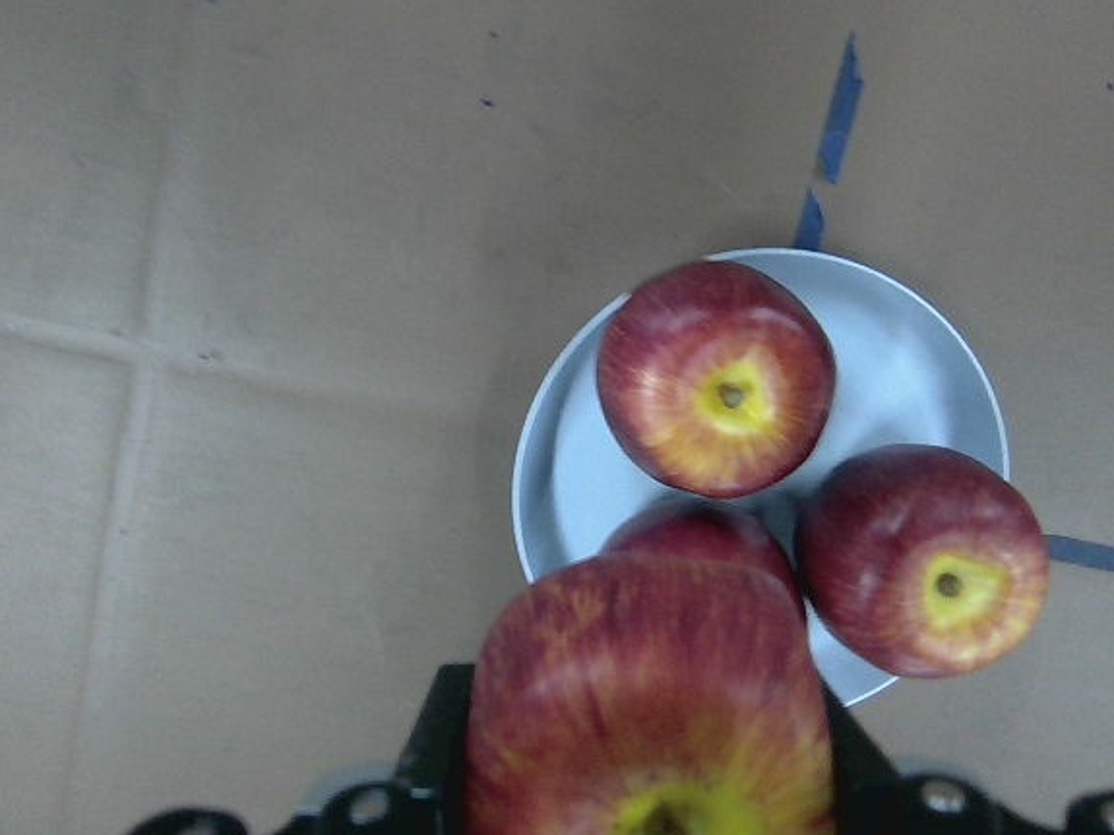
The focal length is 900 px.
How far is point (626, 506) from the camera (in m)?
0.346
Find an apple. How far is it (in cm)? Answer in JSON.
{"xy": [923, 555], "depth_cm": 28.2}
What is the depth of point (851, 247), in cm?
33.8
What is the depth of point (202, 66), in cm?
32.5
